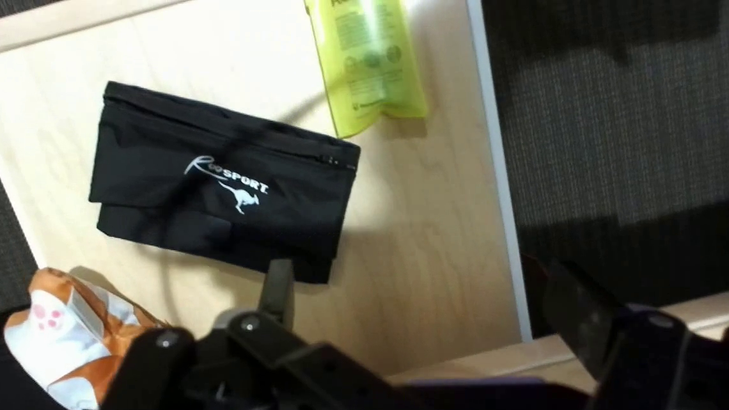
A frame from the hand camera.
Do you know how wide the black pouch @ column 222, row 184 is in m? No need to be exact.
0.10 m

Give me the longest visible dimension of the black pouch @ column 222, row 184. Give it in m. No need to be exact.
I'd say 0.16 m.

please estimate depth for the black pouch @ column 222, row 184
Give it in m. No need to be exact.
About 0.31 m.

